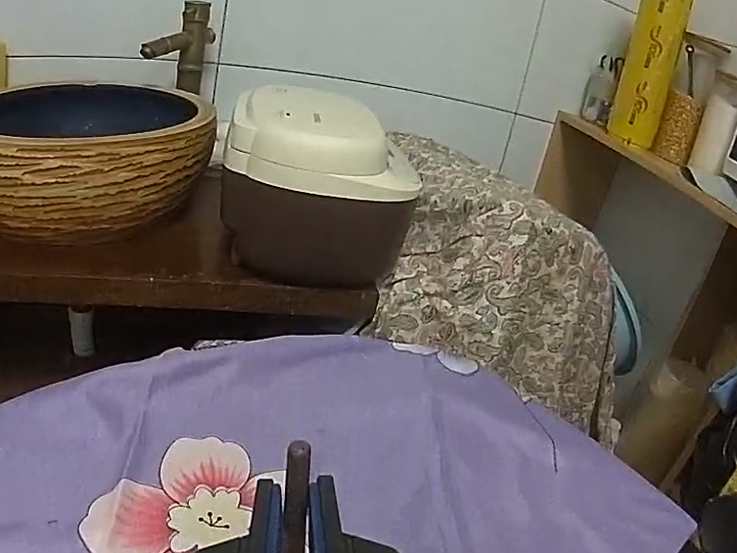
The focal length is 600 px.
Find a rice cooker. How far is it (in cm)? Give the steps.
Pixel: (320, 196)
Opposite edges: (223, 180), (418, 195)
Span in pixels = √((418 − 223)² + (195 − 180)²) = 196 px
Real span ≈ 21.6 cm
Distance = focal length × real span ÷ span in pixels = 600 × 21.6 ÷ 196 = 66.1 cm
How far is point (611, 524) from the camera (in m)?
0.428
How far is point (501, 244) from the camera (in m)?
0.711
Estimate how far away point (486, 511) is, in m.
0.429
